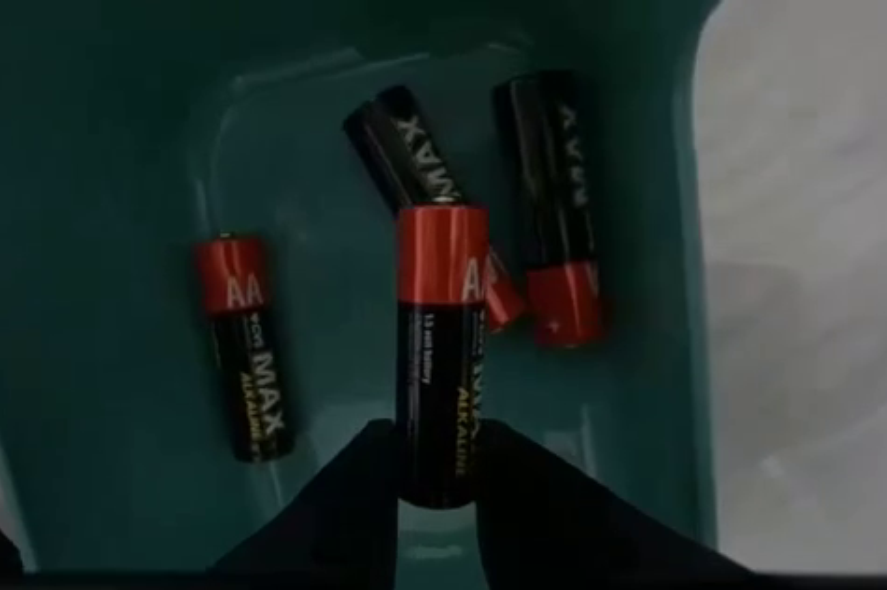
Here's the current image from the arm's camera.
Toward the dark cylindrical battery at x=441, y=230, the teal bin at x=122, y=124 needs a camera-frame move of 5.8 cm right, 2.5 cm down and 2.3 cm back.
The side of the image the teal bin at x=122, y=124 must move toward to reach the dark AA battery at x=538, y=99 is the right.
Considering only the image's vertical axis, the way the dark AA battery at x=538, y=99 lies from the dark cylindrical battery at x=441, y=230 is up.
